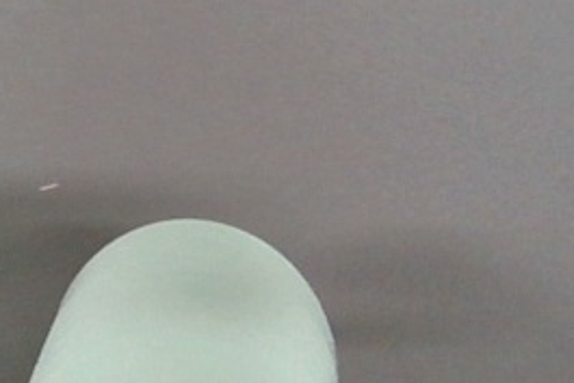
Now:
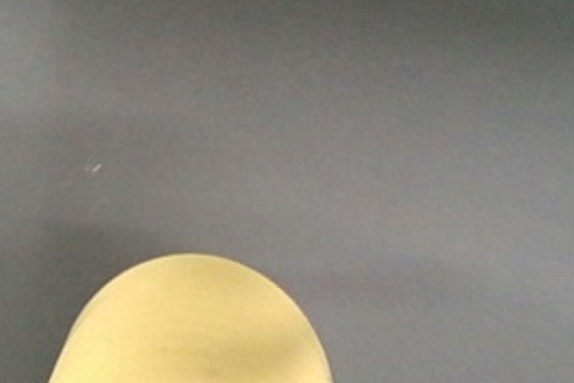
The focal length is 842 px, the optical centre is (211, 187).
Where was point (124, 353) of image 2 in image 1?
moved
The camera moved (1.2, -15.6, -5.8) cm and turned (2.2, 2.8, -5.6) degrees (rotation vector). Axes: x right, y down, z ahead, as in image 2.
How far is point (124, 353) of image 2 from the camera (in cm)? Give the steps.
Same point in image 1: it moved, so can't triangulate
Depth by eye ≈ 14.5 cm
